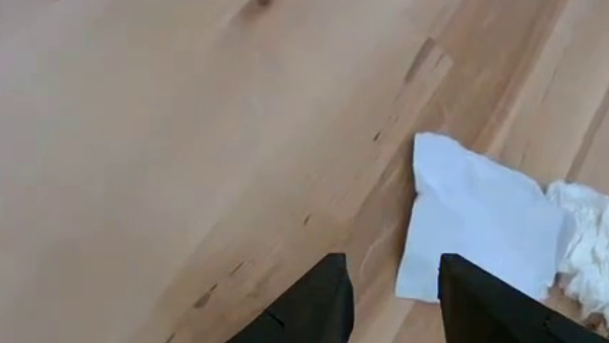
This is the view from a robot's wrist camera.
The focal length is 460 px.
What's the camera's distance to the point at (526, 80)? Roughly 231 millimeters.
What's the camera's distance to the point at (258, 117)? Roughly 184 millimeters.
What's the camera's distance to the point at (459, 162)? Roughly 202 millimeters.
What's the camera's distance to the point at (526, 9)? Roughly 239 millimeters.
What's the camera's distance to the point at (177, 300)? Roughly 165 millimeters.
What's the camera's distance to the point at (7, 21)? Roughly 165 millimeters.
